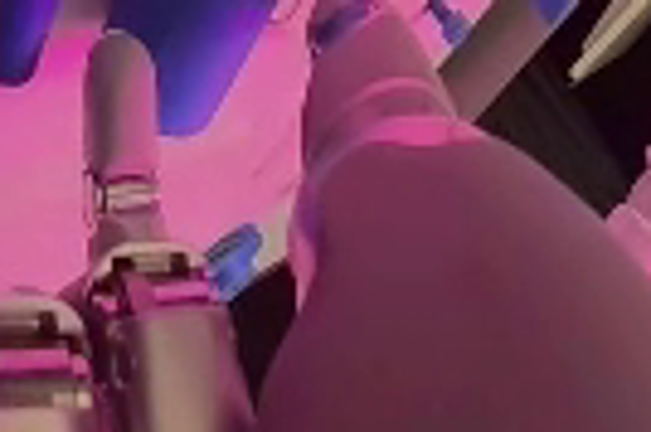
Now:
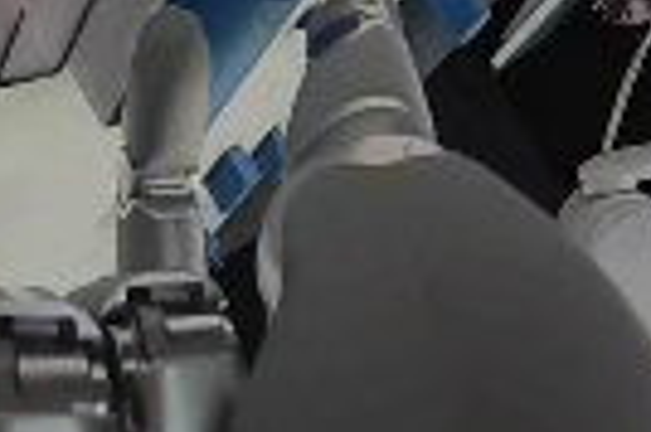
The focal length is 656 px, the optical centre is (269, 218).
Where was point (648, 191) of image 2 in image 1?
out of view
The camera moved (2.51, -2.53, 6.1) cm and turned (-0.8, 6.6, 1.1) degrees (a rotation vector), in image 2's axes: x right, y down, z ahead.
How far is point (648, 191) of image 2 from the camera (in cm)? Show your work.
Match in image 1: out of view, so can't triangulate
Depth by eye ≈ 36.0 cm
